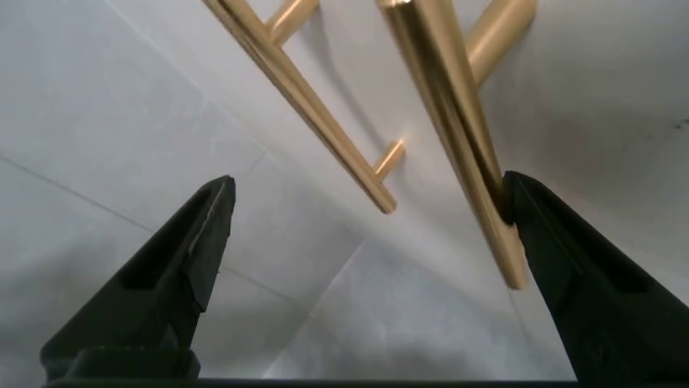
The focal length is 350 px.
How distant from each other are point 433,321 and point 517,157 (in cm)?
62.8

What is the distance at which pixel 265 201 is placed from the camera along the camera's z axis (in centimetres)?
64.6

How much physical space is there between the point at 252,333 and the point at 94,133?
0.514m

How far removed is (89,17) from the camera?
0.393 metres

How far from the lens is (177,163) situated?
1.701 feet

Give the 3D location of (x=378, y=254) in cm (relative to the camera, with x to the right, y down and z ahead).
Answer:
(8.6, 14.6, 84.2)

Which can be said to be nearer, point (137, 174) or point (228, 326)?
point (137, 174)

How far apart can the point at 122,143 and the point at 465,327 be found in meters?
0.645

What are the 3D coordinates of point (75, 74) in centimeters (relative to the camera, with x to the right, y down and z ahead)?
(-30.6, -13.6, 40.5)

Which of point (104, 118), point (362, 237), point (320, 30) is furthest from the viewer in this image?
point (362, 237)

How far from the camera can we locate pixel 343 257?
853 millimetres

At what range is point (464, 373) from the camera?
2.104ft

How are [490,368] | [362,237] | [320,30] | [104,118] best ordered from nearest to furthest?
1. [320,30]
2. [104,118]
3. [490,368]
4. [362,237]

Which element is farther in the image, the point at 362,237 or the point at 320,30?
the point at 362,237

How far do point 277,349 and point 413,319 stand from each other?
0.339 m

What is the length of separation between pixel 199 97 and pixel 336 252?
0.468 m

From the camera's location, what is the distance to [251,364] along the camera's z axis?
803mm

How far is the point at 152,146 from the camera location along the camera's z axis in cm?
48.8

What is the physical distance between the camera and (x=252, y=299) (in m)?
0.726

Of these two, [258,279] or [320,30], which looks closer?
[320,30]

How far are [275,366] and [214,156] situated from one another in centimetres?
54.5

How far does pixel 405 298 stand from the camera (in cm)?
75.6

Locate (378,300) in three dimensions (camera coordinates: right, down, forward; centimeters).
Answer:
(8.0, 23.6, 78.4)
